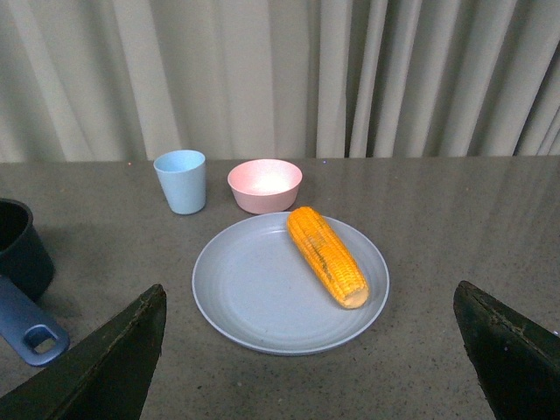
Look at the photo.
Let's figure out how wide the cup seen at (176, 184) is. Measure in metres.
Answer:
The width across the cup seen at (176, 184) works out to 0.065m.
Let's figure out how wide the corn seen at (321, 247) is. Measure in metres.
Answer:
The width across the corn seen at (321, 247) works out to 0.046m.
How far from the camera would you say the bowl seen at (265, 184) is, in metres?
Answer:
The estimated depth of the bowl seen at (265, 184) from the camera is 0.608m.
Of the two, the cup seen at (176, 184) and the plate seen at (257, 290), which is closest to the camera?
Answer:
Checking the cup seen at (176, 184) against the plate seen at (257, 290), the one with less depth is the plate.
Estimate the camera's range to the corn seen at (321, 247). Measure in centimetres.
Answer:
Along the camera's viewing axis, the corn seen at (321, 247) is 40.6cm out.
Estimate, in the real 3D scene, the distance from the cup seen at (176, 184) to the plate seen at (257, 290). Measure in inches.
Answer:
The estimated distance from the plate seen at (257, 290) to the cup seen at (176, 184) is 8.3in.
